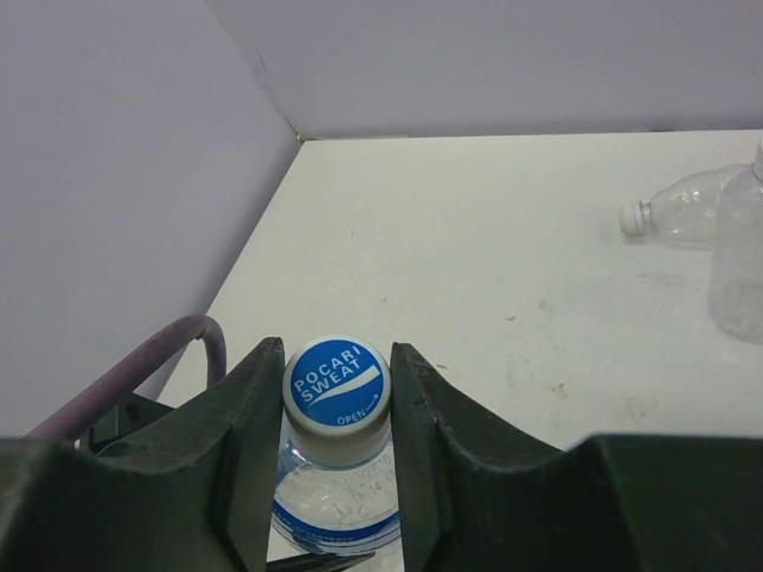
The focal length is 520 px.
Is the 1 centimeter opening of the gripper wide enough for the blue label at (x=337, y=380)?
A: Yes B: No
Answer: B: No
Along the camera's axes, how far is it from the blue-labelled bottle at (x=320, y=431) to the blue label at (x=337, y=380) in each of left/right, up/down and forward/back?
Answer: Right 0.4 centimeters, then up 1.1 centimeters, then forward 0.6 centimeters.
